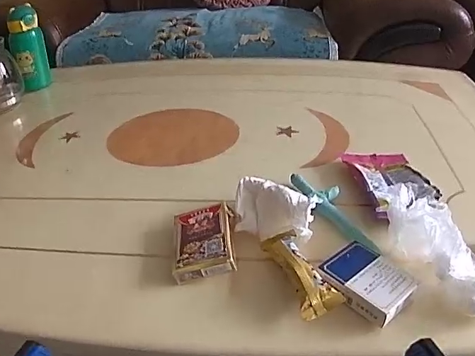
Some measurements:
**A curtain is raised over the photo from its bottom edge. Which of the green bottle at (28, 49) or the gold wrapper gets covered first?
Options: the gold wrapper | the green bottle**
the gold wrapper

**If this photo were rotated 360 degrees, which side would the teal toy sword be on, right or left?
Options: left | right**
right

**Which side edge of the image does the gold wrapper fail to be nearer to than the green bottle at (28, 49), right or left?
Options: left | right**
left

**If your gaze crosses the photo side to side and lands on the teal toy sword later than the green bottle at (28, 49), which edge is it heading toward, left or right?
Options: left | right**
right

